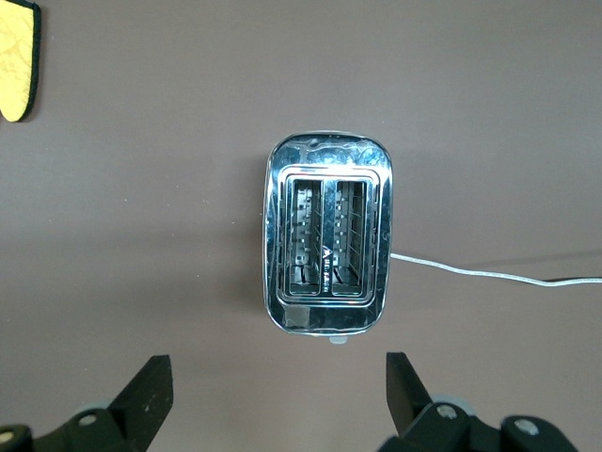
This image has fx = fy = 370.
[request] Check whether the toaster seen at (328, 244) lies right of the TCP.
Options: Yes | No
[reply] Yes
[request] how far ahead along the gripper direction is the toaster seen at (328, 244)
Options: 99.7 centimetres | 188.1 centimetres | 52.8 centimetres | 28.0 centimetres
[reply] 28.0 centimetres
